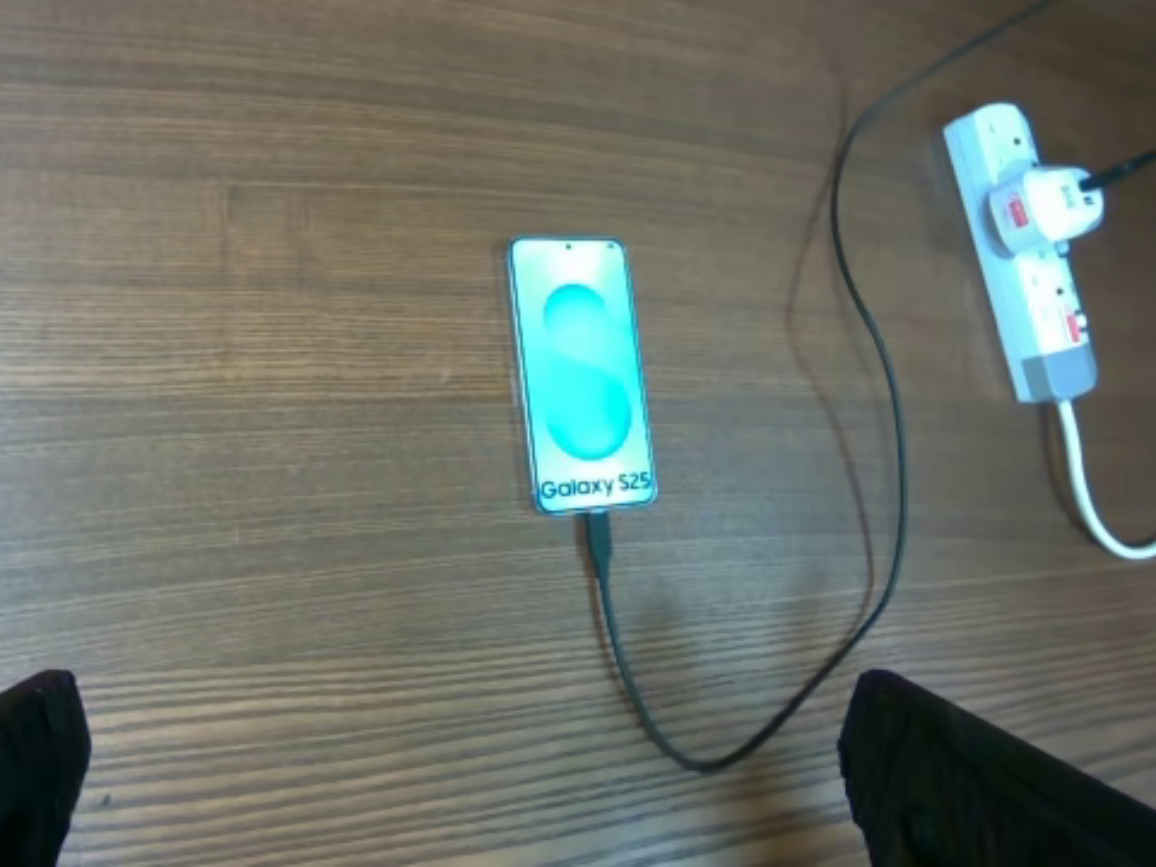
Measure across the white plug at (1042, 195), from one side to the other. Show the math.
Actual size ≈ 5.1 cm
Edge pixels: (1033, 166), (1058, 242)
Apparent size = sqrt((1058 - 1033)^2 + (242 - 166)^2) = 80 px
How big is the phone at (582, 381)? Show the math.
Actual size ≈ 14.5 cm
Edge pixels: (566, 238), (597, 509)
Apparent size = sqrt((597 - 566)^2 + (509 - 238)^2) = 273 px
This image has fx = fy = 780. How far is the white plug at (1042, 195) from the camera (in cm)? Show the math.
Depth = focal length * actual size / apparent size = 780 * 5.1 / 80 = 49.7 cm
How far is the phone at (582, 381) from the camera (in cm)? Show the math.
Depth = focal length * actual size / apparent size = 780 * 14.5 / 273 = 41.4 cm
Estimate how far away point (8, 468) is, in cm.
32.3
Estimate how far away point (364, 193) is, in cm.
39.3
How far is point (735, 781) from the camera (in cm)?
42.2
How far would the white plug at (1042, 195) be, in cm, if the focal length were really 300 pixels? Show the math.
Depth = focal length * actual size / apparent size = 300 * 5.1 / 80 = 19.1 cm
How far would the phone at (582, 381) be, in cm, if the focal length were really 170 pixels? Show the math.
Depth = focal length * actual size / apparent size = 170 * 14.5 / 273 = 9.0 cm
